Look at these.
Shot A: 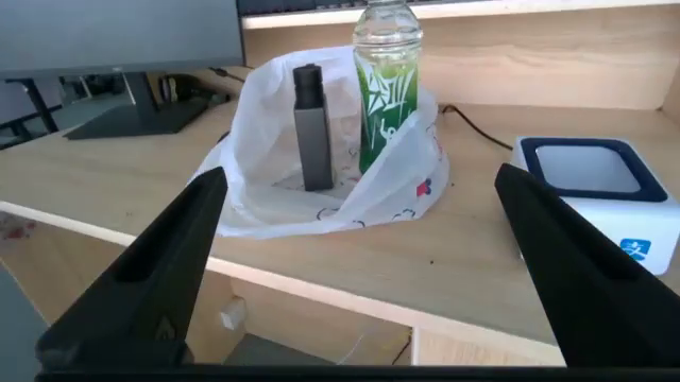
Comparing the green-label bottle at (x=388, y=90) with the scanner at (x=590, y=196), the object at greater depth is the green-label bottle.
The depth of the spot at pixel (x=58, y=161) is 0.622 meters.
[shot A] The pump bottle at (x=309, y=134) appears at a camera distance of 0.394 meters.
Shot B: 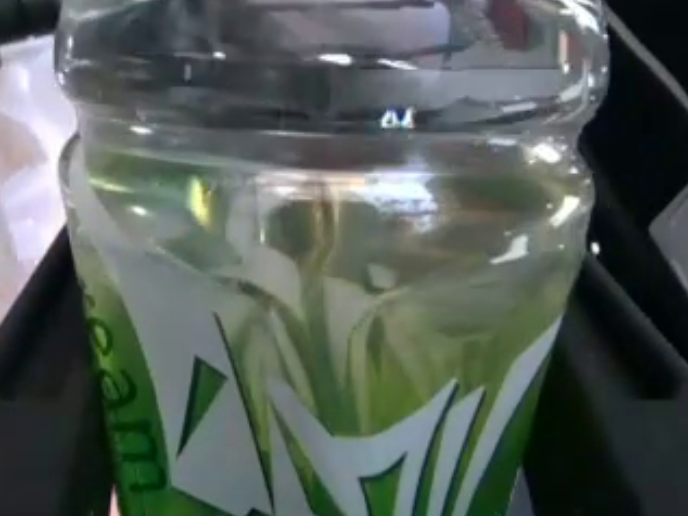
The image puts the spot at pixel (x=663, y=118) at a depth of 2.874 meters.
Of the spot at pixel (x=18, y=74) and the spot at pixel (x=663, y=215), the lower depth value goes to the spot at pixel (x=18, y=74).
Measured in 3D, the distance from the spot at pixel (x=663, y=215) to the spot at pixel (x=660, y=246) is 0.116 meters.
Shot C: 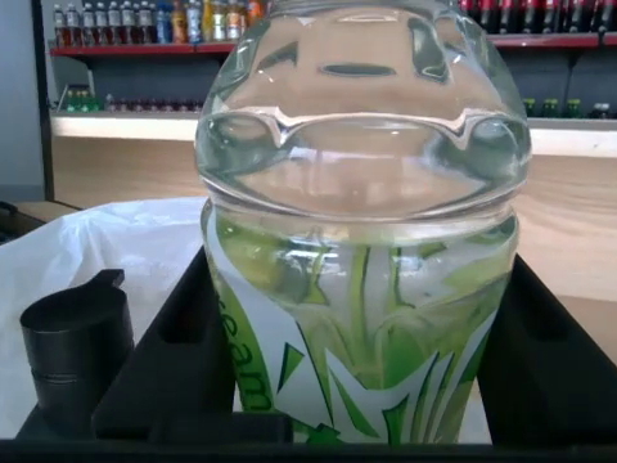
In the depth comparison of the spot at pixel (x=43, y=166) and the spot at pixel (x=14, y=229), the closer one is the spot at pixel (x=43, y=166).
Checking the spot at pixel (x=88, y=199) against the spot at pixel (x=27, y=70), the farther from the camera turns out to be the spot at pixel (x=88, y=199).
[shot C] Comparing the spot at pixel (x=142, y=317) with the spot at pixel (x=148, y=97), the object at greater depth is the spot at pixel (x=148, y=97).
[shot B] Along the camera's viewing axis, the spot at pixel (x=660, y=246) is 2.840 meters out.
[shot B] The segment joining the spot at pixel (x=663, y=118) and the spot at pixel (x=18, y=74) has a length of 2.841 meters.
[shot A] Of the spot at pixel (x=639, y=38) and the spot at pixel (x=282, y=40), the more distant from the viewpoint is the spot at pixel (x=282, y=40).
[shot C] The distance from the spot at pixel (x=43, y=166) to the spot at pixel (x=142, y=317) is 0.240 meters.
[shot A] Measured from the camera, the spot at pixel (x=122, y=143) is 0.661 meters away.
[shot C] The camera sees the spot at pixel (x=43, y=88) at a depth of 0.427 meters.
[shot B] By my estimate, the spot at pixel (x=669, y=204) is 2.832 meters from the camera.
